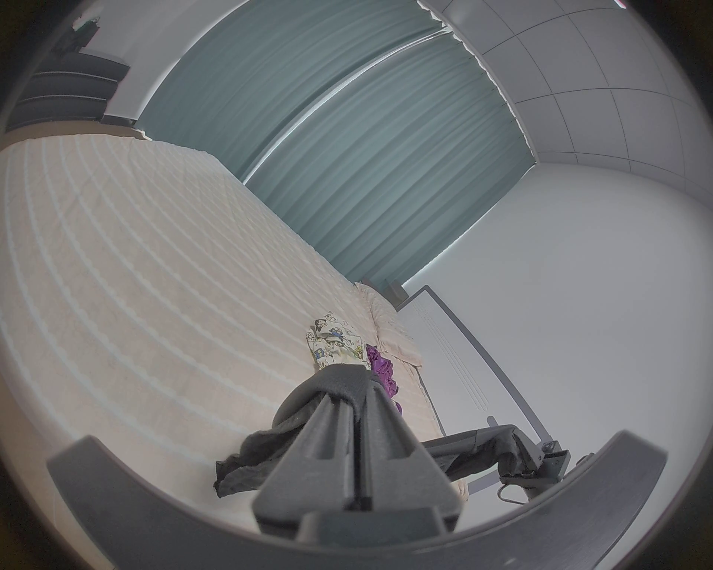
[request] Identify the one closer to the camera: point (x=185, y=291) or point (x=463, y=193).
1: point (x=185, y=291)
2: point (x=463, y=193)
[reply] 1
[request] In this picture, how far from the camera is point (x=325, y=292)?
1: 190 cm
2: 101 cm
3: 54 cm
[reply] 2
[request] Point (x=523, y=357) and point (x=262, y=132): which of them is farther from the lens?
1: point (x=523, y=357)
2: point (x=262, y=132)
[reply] 2
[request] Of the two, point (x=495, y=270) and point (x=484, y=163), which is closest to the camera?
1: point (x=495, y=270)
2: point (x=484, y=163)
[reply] 1
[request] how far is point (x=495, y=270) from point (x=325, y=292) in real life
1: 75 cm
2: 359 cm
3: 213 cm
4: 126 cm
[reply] 4
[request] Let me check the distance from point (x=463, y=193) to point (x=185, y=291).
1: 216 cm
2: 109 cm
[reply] 1
